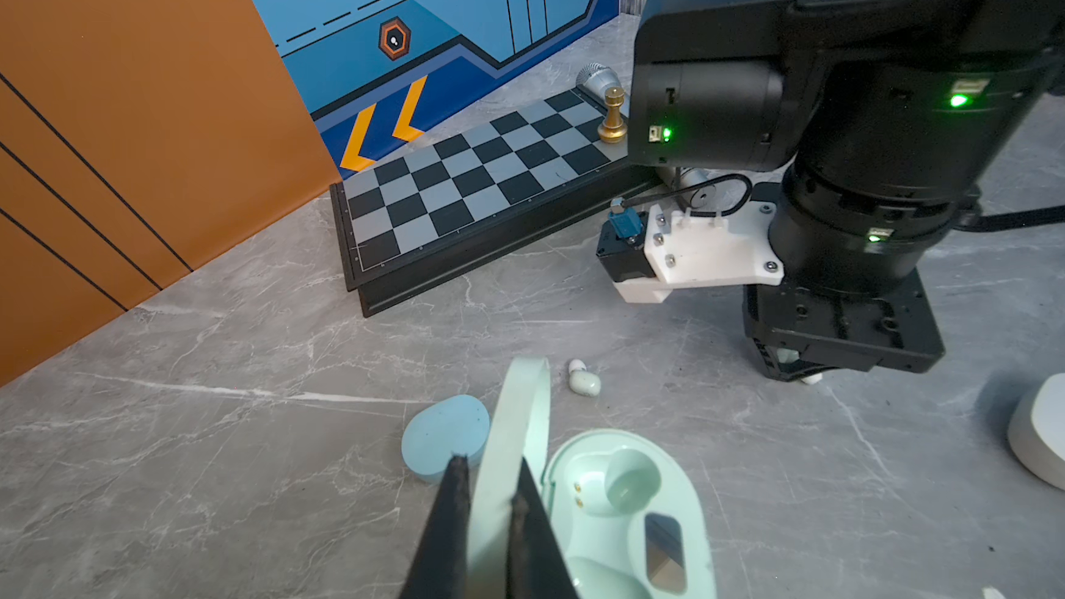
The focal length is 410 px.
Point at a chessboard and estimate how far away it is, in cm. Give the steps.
Pixel: (438, 209)
Opposite edges: (341, 254), (598, 137)
Size in pixels = √((598 - 341)² + (254 - 137)²) = 282 px
Actual size ≈ 27.5 cm
Distance from the camera = focal length · actual size / size in pixels = 410 · 27.5 / 282 = 40.0 cm
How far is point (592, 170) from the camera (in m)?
0.390
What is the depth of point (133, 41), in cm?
37.0
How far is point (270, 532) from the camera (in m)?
0.268
